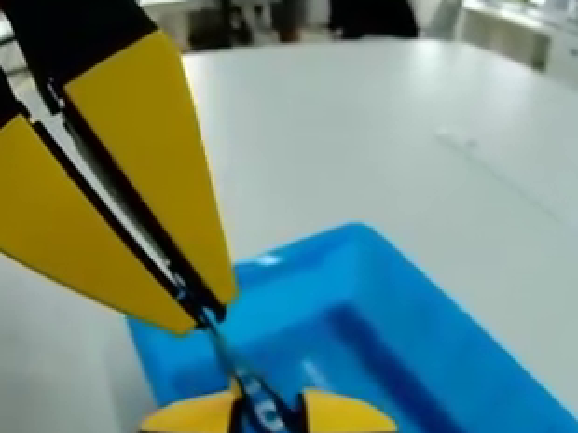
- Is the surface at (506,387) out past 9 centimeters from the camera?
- yes
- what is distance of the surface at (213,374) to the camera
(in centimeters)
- Somewhere near 18.1 centimeters.
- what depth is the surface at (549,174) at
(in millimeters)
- Roughly 368 millimeters from the viewpoint.
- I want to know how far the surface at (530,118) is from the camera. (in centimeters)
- Its depth is about 50.2 centimeters.
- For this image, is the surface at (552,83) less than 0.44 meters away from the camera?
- no
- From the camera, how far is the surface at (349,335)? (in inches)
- About 8.0 inches from the camera.
